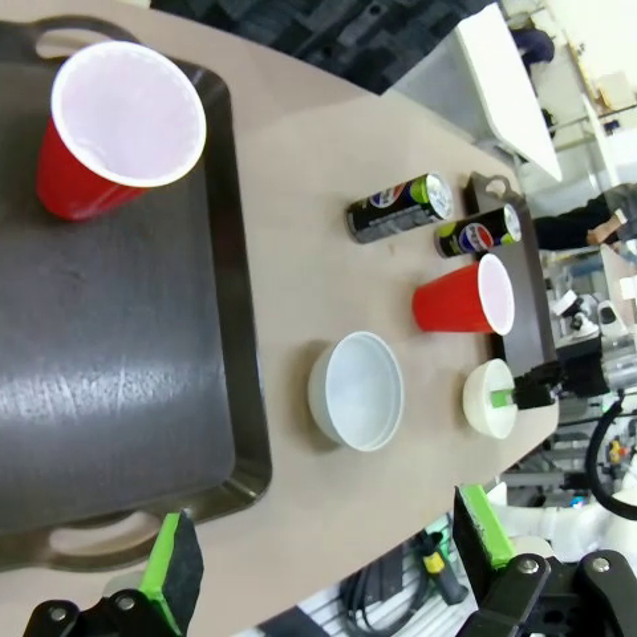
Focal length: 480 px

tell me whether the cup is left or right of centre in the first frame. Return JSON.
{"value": "right"}
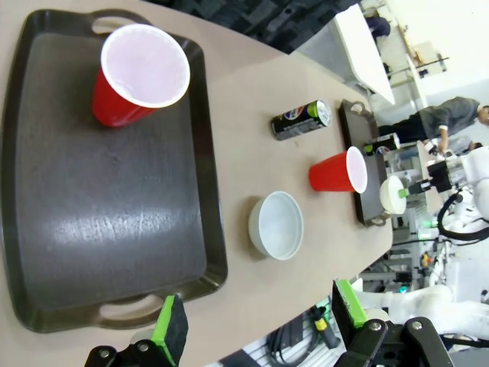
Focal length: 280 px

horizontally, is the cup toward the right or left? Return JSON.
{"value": "left"}
